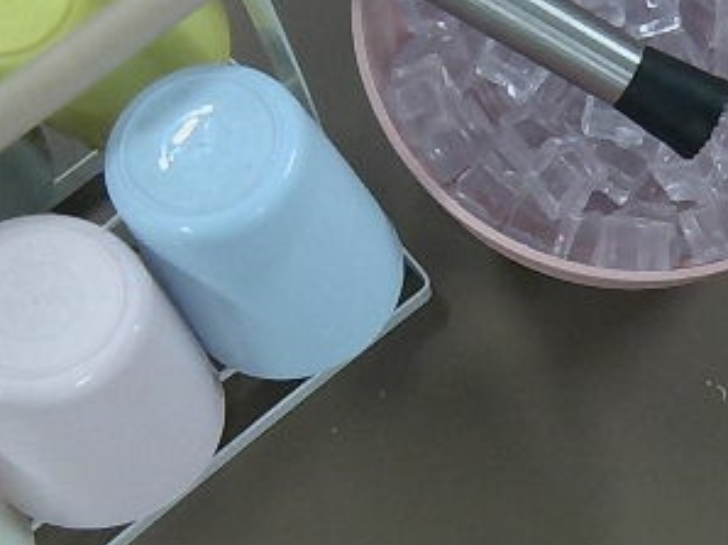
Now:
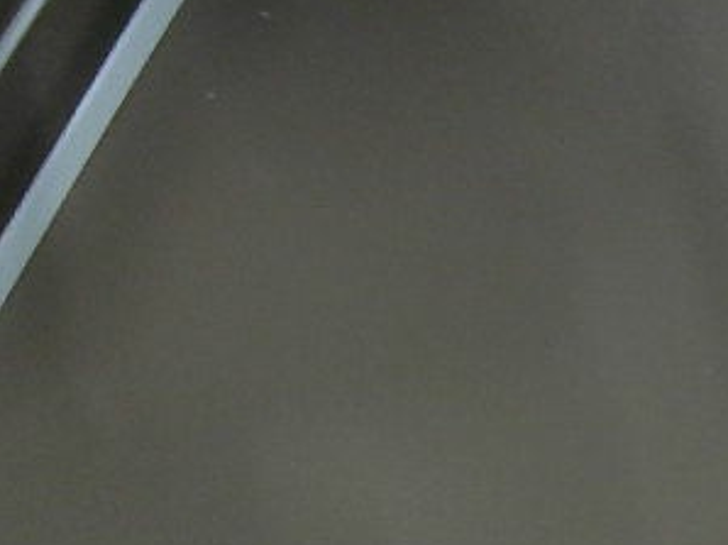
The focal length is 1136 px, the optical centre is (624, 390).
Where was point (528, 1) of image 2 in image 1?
[536, 439]
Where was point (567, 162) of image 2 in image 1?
[523, 542]
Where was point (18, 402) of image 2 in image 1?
out of view
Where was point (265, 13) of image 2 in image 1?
[383, 395]
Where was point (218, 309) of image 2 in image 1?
out of view
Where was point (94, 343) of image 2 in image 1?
out of view
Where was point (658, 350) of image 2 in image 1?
out of view
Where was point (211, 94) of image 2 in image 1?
[334, 430]
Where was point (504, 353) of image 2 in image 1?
out of view
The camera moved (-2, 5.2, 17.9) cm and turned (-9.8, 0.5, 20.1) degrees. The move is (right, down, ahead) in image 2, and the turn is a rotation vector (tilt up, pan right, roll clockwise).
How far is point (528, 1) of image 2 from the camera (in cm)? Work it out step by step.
Same point in image 1: (536, 439)
Lens distortion: small
Without the rotation = (536, 439) rotated by (9.8, -0.5, -20.1) degrees = (514, 277)
Disparity in y = 277 - 1 = 276 px
Pixels from centre = 277 - 390 = -113 px
Depth = (focal length * move down - pixels from centre * move ahead) / disparity = (1136 * 5.2 - (-113) * 17.9) / 276 = (5907.2 - (-2022.7)) / 276 = 7929.9 / 276 = 28.7 cm
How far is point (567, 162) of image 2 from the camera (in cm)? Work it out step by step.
Same point in image 1: (523, 542)
Lens distortion: small
Without the rotation = (523, 542) rotated by (9.8, -0.5, -20.1) degrees = (539, 378)
Disparity in y = 378 - 162 = 216 px
Pixels from centre = 378 - 390 = -12 px
Depth = (focal length * move down - pixels from centre * move ahead) / disparity = (1136 * 5.2 - (-12) * 17.9) / 216 = (5907.2 - (-214.8)) / 216 = 6122 / 216 = 28.3 cm
